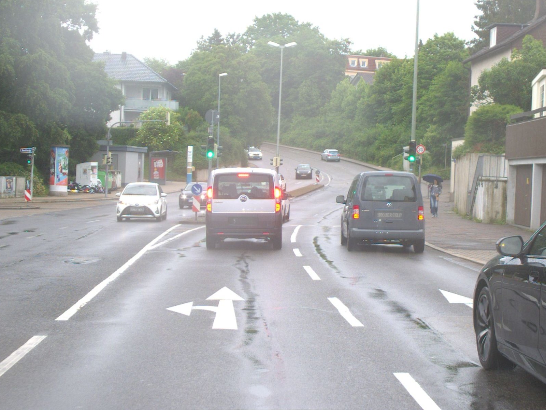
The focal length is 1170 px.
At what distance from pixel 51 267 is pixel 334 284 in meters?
5.36

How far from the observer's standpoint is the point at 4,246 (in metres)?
26.2

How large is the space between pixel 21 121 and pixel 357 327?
64570 mm

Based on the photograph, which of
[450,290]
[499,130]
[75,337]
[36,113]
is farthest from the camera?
[36,113]

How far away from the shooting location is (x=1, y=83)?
74.9 meters

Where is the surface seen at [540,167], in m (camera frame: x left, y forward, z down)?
(-9.23, 40.43, -1.29)

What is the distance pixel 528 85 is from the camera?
2121 inches

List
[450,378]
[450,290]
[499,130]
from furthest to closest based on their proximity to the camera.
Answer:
1. [499,130]
2. [450,290]
3. [450,378]

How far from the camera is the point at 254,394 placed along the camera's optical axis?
8506 mm

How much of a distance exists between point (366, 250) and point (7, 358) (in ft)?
53.2

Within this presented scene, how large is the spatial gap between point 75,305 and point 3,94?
66.3 metres

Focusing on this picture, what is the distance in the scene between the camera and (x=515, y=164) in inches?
1841

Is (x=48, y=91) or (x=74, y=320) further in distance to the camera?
(x=48, y=91)

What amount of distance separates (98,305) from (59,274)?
14.8ft

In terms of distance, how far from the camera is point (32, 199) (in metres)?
73.1

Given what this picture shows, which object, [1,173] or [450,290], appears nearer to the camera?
[450,290]

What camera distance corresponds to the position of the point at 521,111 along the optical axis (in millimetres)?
49699

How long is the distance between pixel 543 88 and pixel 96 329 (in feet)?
137

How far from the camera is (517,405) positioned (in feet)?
27.2

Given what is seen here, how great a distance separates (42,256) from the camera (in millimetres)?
23219

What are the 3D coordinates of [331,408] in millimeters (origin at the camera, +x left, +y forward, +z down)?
(-407, 8173, 1407)

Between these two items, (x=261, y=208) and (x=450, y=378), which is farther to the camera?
(x=261, y=208)

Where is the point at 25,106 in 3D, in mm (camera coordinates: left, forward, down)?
(16172, 76337, -6407)
